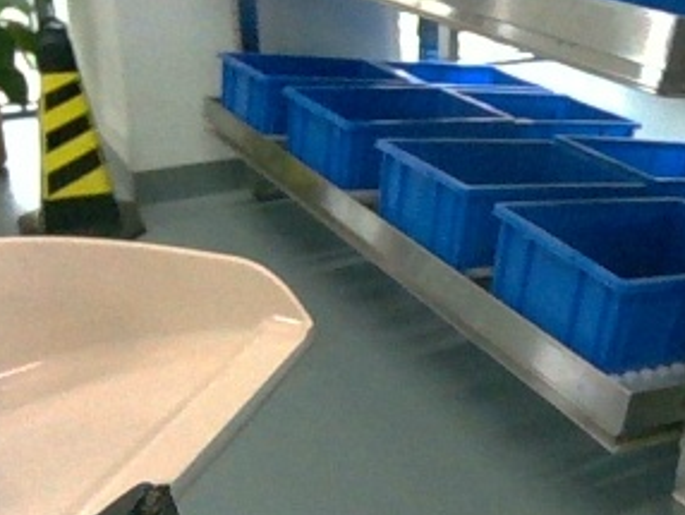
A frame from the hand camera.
Q1. Of the two, pixel (x=652, y=10) and pixel (x=58, y=188), which is closest to the camera?
A1. pixel (x=652, y=10)

Q2. Range to pixel (x=393, y=147)? In m, please.
A2. 2.01 m

Q3. depth of pixel (x=156, y=372)
In m, please.
A3. 0.38 m

Q4. I'd like the distance from the camera to pixel (x=188, y=386). In m, please.
A4. 0.37 m

Q5. What's the distance to pixel (x=465, y=298) from the camera position? In m, please.
A5. 1.77 m

